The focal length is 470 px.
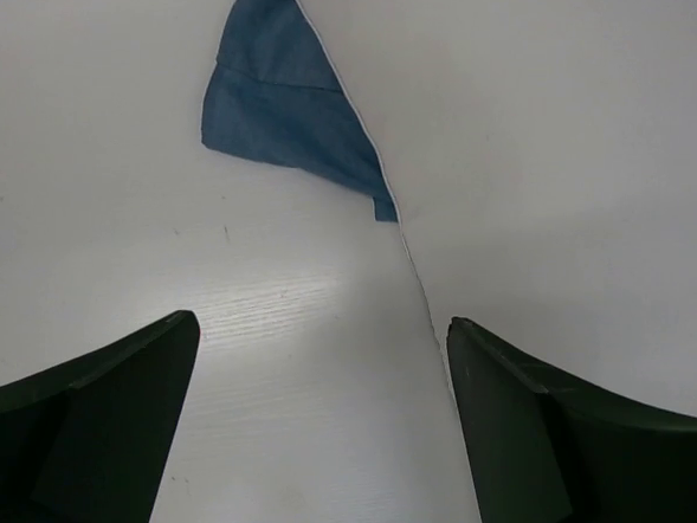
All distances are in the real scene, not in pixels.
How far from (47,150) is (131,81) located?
0.327ft

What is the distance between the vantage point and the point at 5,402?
0.07 metres

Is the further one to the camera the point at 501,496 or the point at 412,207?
the point at 412,207

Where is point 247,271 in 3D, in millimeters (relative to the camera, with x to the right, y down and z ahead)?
(-88, 9, 406)

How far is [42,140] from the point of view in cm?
41.7

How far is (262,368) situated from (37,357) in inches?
7.99

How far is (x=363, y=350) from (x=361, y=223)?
0.11 metres

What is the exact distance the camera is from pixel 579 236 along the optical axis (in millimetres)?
411

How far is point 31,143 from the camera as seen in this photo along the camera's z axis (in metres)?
0.42

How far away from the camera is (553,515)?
7.6 cm

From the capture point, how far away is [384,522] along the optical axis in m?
0.39

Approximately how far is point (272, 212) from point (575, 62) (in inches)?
11.91

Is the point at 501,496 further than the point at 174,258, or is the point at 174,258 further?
the point at 174,258

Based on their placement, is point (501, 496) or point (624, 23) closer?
point (501, 496)

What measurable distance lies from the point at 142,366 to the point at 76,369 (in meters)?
0.02

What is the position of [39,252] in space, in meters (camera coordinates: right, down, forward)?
(-0.278, -0.008, 0.409)

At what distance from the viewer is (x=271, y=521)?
39.0 centimetres

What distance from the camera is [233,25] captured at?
0.41 m

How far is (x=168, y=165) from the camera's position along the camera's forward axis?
1.359 feet

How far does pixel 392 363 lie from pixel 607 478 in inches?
13.58

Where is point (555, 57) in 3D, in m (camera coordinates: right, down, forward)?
(0.186, -0.183, 0.421)
